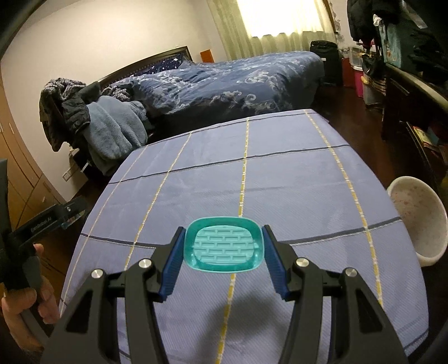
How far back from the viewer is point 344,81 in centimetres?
173.6

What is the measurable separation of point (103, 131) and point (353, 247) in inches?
32.62

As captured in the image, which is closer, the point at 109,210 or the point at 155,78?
the point at 109,210

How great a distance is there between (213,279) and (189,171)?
20.7 centimetres

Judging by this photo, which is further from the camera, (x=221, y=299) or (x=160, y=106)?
(x=160, y=106)

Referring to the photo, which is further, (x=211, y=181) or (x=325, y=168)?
(x=211, y=181)

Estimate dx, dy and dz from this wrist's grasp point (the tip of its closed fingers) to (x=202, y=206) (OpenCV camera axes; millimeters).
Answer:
(-33, -8, 117)

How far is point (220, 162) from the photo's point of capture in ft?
1.022

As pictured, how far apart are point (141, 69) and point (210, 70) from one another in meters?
1.542

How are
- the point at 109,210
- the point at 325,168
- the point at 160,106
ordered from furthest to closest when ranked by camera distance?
the point at 160,106
the point at 109,210
the point at 325,168

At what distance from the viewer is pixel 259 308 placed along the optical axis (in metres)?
0.129

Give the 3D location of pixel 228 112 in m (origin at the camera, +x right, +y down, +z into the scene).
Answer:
(0.013, -0.248, 0.544)

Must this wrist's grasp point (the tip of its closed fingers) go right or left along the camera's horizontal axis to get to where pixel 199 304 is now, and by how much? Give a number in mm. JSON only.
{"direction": "left", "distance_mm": 28}

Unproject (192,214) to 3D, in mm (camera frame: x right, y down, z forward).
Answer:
(-46, 40, 239)

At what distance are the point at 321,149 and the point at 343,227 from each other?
0.155 metres

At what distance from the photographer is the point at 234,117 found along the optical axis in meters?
0.541

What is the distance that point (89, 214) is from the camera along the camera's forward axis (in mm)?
323

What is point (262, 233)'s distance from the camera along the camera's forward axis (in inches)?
4.43

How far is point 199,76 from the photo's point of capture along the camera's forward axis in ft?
2.690

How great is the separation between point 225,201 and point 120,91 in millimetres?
920

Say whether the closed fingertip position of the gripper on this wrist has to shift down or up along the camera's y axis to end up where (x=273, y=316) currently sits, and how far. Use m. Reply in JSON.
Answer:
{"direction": "down", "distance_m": 0.083}

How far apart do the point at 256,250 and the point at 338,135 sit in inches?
12.10

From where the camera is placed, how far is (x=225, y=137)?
382 millimetres

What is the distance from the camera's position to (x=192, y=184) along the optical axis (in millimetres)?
290

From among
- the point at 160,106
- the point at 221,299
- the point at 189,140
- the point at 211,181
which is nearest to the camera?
the point at 221,299

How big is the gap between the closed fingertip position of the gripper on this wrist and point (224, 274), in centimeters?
6.7

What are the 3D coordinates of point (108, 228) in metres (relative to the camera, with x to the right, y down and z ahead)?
(-0.225, 0.081, 0.269)
